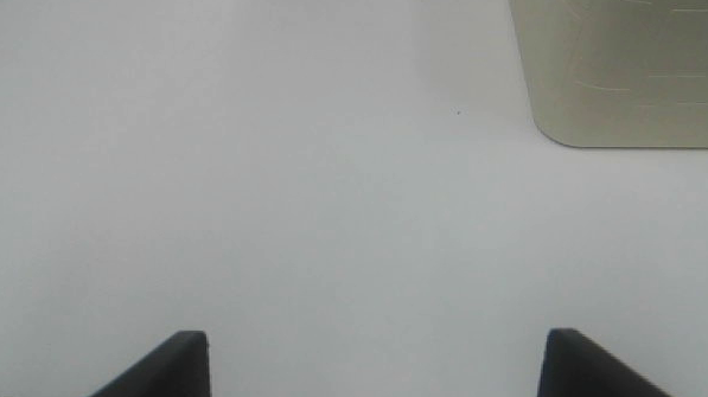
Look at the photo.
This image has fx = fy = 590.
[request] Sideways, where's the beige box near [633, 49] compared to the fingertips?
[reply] 5.9 inches right
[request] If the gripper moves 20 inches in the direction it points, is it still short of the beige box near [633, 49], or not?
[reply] No
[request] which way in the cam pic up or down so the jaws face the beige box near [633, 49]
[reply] Up
